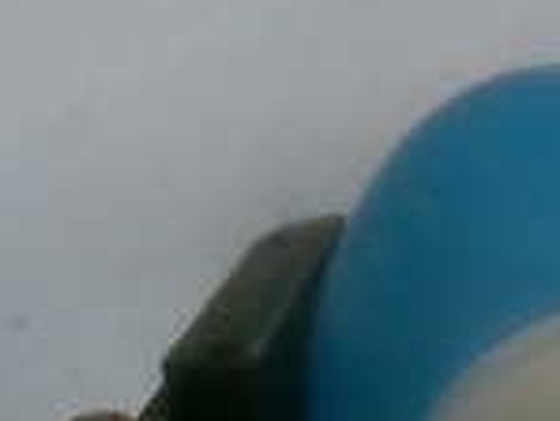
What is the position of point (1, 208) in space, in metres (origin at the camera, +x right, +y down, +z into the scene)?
(-0.088, 0.000, 0.299)

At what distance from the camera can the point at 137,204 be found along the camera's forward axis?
290 millimetres

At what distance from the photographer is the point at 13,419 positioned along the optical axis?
0.983 feet

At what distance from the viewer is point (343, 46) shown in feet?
0.904

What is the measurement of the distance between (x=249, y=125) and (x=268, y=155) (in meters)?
0.012

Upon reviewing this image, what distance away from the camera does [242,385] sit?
0.251ft

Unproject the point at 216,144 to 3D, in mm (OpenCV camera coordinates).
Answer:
(-19, -21, 284)

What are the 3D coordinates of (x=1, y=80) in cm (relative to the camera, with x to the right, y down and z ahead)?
(-8.7, -4.2, 29.8)

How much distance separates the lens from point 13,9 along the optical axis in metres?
0.297

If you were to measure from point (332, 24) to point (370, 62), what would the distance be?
0.017 meters

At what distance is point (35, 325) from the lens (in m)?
0.297

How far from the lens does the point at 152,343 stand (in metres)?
0.290

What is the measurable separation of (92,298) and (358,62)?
11.9cm

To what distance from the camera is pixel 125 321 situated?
29.1 cm

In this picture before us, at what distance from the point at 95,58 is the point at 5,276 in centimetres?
7.8

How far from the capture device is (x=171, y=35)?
0.287 m
